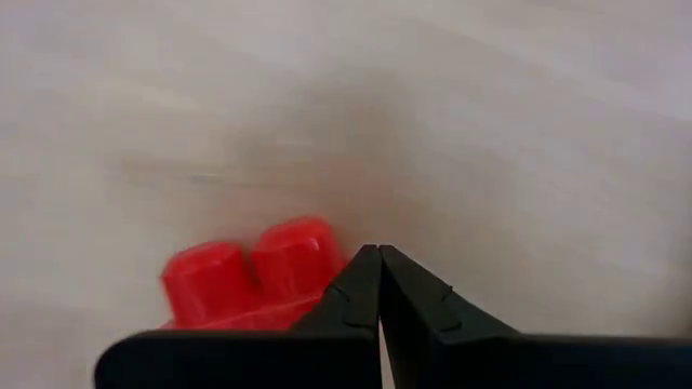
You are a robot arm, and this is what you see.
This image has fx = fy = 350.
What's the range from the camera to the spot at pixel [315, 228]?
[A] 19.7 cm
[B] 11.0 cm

B

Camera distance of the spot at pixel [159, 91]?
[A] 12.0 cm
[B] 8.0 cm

A

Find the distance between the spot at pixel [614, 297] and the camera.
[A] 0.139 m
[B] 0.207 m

A

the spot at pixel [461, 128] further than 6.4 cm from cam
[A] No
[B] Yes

B

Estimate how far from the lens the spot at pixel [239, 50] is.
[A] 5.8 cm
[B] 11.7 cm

B

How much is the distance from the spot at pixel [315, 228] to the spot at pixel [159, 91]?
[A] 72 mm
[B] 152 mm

A

